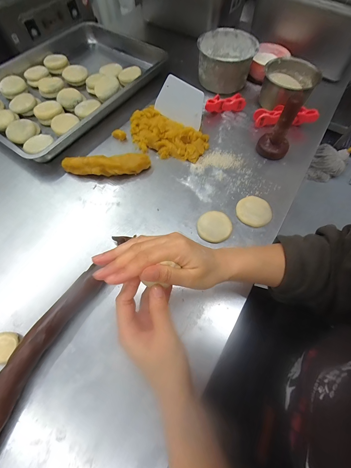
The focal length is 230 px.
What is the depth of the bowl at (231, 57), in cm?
60.3
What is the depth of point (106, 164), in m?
0.464
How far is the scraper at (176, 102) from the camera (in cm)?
52.4
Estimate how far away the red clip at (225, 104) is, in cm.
57.5
